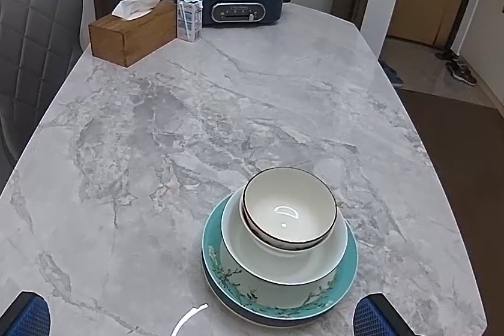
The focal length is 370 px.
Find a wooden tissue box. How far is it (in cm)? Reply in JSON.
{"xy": [117, 41], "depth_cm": 78.5}
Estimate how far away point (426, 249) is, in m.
0.517
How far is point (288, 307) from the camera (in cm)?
43.2
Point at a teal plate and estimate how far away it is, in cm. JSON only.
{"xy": [267, 303], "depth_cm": 43.5}
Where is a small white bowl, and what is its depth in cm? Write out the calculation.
Pixel: (290, 209)
Edges: (248, 181), (327, 234)
Size in the image = √((327 - 248)² + (234 - 181)²) = 95 px
Real size ≈ 11.6 cm
Distance = focal length · real size / size in the image = 370 · 11.6 / 95 = 45.2 cm
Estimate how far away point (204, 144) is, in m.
0.654
